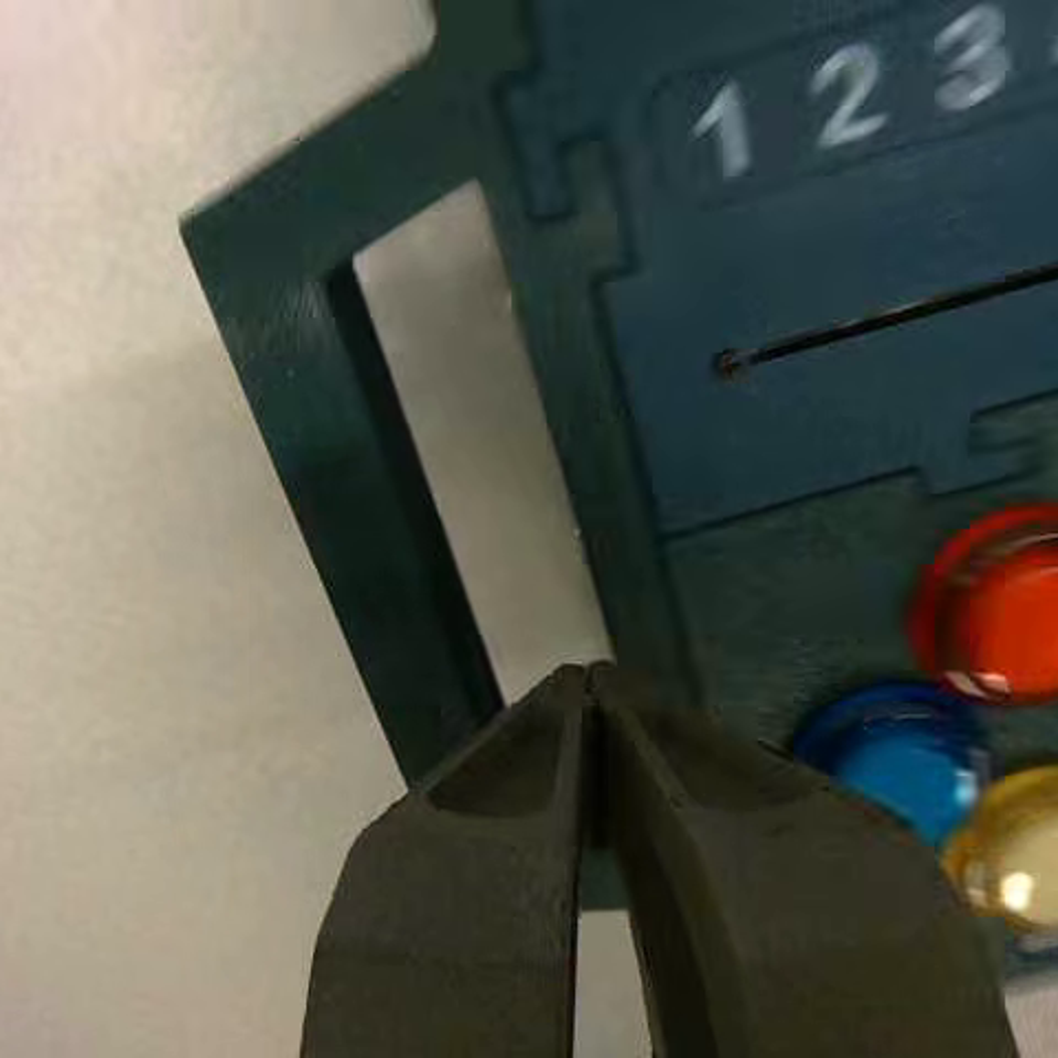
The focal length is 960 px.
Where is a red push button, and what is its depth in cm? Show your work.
Location: (1026, 594)
Edges: (1008, 698), (1038, 504)
Apparent size = √((1038 - 1008)² + (698 - 504)²) = 196 px
Real size ≈ 2.8 cm
Depth = focal length · real size / apparent size = 960 · 2.8 / 196 = 13.7 cm
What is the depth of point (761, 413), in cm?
12.8
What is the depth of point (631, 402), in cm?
12.7
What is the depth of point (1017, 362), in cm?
12.7
